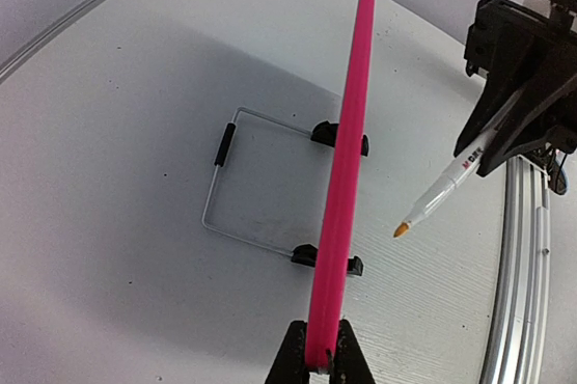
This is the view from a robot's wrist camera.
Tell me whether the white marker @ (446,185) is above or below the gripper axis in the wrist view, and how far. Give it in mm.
13 mm up
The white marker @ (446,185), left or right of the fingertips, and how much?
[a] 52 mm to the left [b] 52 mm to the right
b
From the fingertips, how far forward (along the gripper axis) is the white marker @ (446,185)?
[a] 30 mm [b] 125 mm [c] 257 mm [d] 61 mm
d
